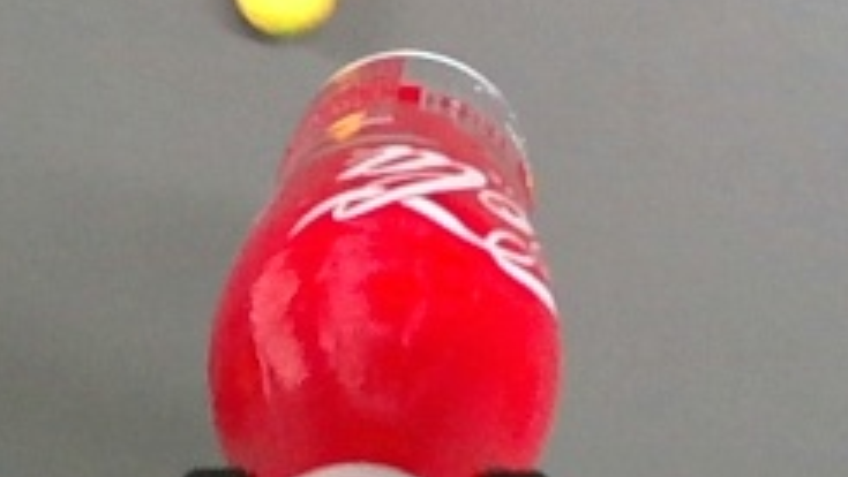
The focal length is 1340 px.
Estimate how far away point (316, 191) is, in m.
0.19
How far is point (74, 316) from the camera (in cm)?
65.9
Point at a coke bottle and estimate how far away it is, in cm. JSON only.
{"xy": [389, 340], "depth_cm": 15.6}
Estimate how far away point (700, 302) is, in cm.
65.3
